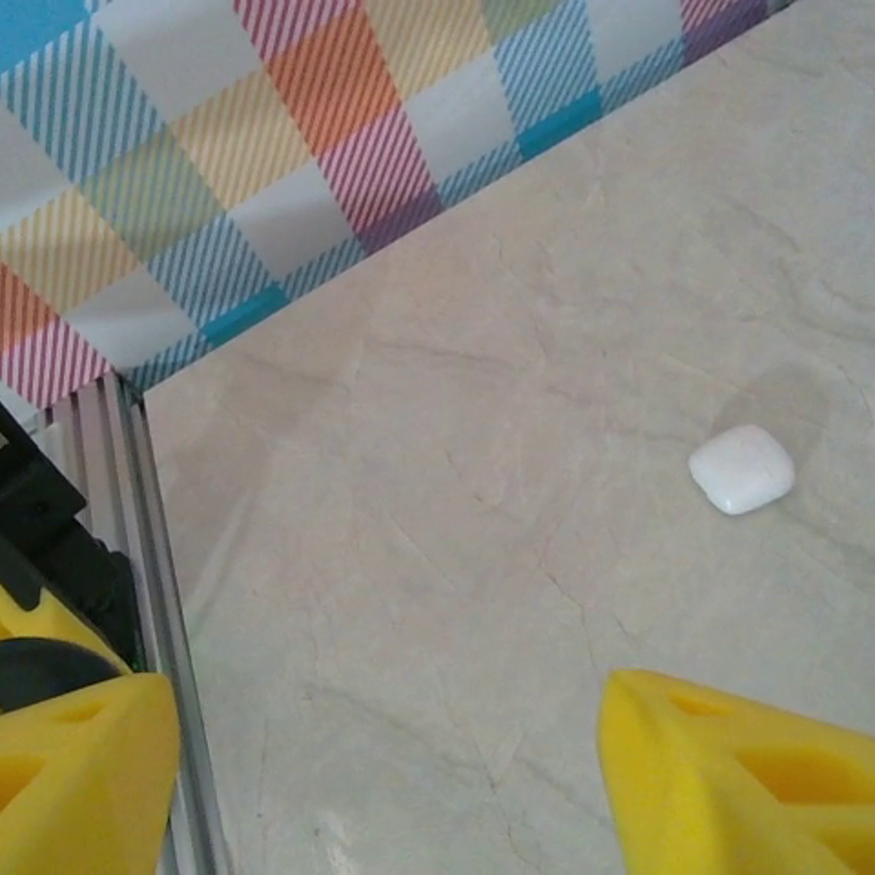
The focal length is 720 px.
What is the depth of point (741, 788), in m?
0.06
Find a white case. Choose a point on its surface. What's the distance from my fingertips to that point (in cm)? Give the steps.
Where the fingertips would meet: at (385, 710), depth ≈ 9.3 cm
White case: at (742, 469), depth ≈ 37.3 cm
Forward = object depth - fingertip depth = 37.3 - 9.3 = 28.0 cm
Right of the fingertips ≈ 19.2 cm
Down from the fingertips ≈ -2.0 cm
Distance = sqrt(forward^2 + right^2 + down^2) = sqrt(28.0^2 + 19.2^2 + (-2.0)^2) = 34.0 cm
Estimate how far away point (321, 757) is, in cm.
39.8
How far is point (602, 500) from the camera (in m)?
0.42
